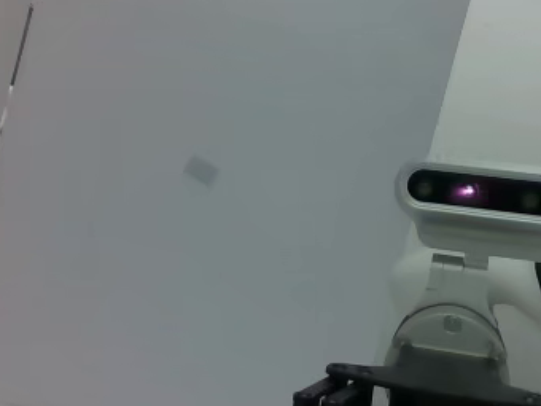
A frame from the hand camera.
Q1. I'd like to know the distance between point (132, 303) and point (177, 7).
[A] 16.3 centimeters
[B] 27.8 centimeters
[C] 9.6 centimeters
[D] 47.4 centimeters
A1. [B] 27.8 centimeters

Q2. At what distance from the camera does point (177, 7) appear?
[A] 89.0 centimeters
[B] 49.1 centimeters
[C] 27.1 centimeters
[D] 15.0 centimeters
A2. [A] 89.0 centimeters

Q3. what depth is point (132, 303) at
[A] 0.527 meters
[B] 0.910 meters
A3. [B] 0.910 meters

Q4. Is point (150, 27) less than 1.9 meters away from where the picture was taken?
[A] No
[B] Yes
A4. [B] Yes

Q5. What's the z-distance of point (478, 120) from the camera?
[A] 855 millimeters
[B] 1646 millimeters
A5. [B] 1646 millimeters

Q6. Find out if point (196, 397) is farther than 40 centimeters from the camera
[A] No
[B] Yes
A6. [B] Yes

